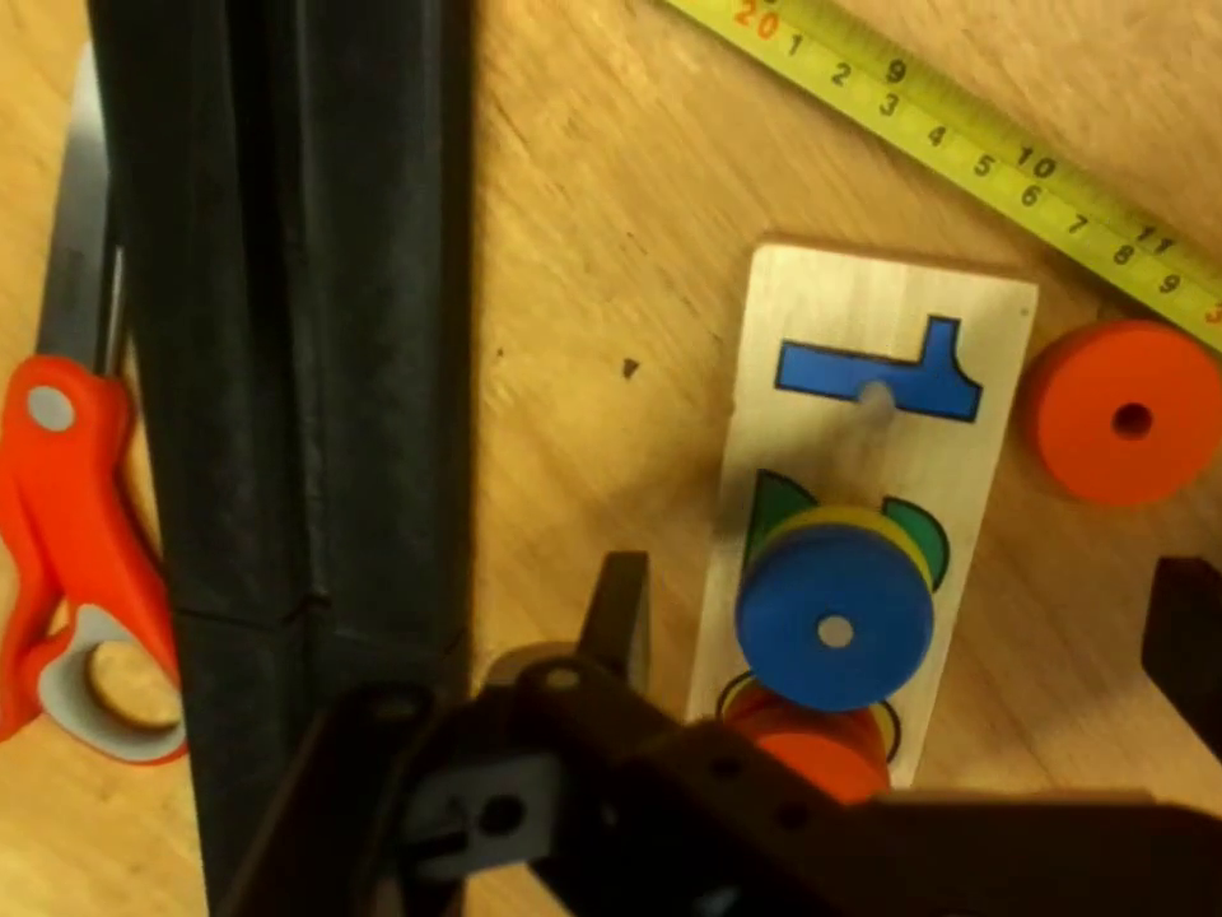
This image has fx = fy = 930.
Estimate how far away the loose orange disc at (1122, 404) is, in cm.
18.6
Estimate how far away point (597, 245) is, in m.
0.187
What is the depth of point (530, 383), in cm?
19.9
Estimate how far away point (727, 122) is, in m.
0.176
